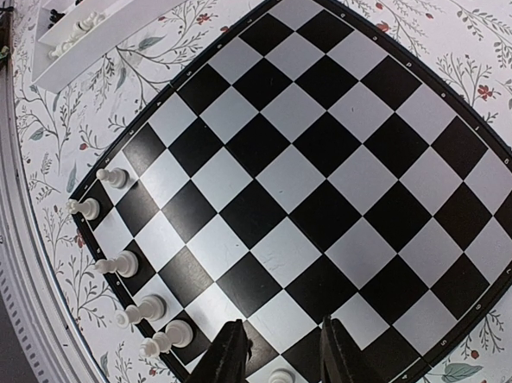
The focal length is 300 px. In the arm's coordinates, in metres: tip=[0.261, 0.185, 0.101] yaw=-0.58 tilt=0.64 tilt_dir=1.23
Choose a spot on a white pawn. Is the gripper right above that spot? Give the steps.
White pawn: pixel (179, 335)
Spot straight below the gripper: (303, 291)
Error right in the picture ≈ -0.080 m
Error up in the picture ≈ -0.032 m
Picture right, in the arm's axes = (cos(yaw), sin(yaw)) = (cos(-0.58), sin(-0.58)) = (0.836, -0.548)
Picture up, in the arm's axes = (-sin(yaw), cos(yaw)) = (0.548, 0.836)
Move = error right × picture right + error up × picture up = -0.080 × (0.836, -0.548) + (-0.032) × (0.548, 0.836) = (-0.084, 0.017) m
Goal = tip + move = (0.261, 0.185) + (-0.084, 0.017) = (0.177, 0.202) m
Length of the move = √((-0.084)² + 0.017²) = 0.086 m
Lined up (within 0.02 m)? 0.086 ≥ 0.02, so no
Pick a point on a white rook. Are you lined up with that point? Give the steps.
White rook: pixel (150, 310)
Spot straight below the gripper: (303, 291)
Error right in the picture ≈ -0.101 m
Error up in the picture ≈ -0.017 m
Picture right, in the arm's axes = (cos(yaw), sin(yaw)) = (cos(-0.58), sin(-0.58)) = (0.836, -0.548)
Picture up, in the arm's axes = (-sin(yaw), cos(yaw)) = (0.548, 0.836)
Move = error right × picture right + error up × picture up = -0.101 × (0.836, -0.548) + (-0.017) × (0.548, 0.836) = (-0.094, 0.041) m
Goal = tip + move = (0.261, 0.185) + (-0.094, 0.041) = (0.167, 0.226) m
Length of the move = √((-0.094)² + 0.041²) = 0.103 m
Lined up (within 0.02 m)? 0.103 ≥ 0.02, so no
